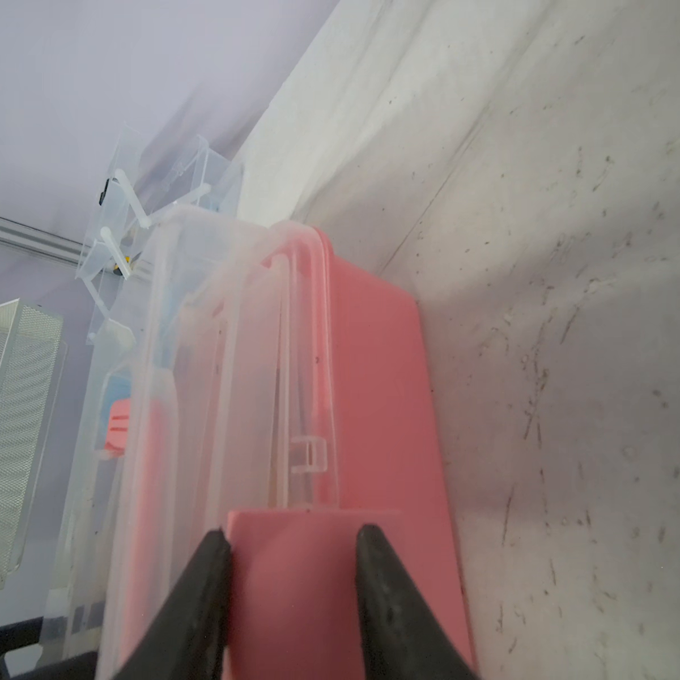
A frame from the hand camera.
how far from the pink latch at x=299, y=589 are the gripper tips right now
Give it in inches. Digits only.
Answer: 0.5
